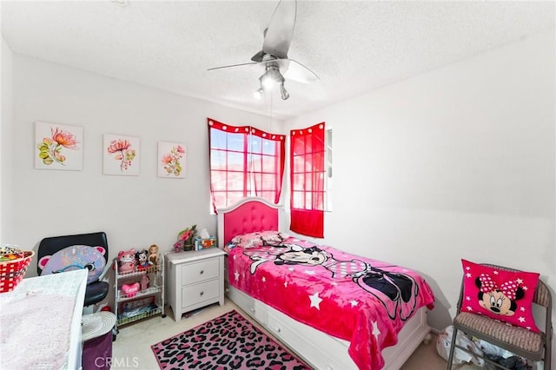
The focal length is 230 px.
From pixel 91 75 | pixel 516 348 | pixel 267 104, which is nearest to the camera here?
pixel 516 348

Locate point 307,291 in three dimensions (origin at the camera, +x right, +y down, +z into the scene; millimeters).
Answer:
(243, 889, 1950)

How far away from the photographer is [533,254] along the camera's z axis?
1.85 m

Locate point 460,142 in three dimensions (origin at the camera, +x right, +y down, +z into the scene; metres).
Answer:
(1.74, -0.41, 2.23)

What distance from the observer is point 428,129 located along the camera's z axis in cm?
243

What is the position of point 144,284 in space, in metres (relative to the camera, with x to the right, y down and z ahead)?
(-1.51, 1.12, 2.64)

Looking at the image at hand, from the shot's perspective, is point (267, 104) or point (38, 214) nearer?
point (38, 214)

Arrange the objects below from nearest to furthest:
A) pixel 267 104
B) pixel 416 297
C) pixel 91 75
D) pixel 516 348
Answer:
pixel 516 348
pixel 416 297
pixel 91 75
pixel 267 104

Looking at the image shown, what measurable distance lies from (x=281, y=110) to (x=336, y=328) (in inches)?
119

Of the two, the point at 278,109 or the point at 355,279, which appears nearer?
the point at 355,279

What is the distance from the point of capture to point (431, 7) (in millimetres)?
1561

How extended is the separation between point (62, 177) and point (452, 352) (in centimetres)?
377

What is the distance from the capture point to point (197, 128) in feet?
10.4

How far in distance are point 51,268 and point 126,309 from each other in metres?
0.83

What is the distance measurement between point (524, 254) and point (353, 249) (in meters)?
1.60

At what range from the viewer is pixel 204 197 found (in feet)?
10.6

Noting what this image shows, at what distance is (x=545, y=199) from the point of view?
181 cm

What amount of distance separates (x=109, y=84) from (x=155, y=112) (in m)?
0.50

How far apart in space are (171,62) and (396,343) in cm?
309

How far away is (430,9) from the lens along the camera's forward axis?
1584 millimetres

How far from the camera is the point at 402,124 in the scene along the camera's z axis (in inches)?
104

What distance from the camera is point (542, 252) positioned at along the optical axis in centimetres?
182

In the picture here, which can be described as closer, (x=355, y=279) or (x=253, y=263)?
(x=355, y=279)
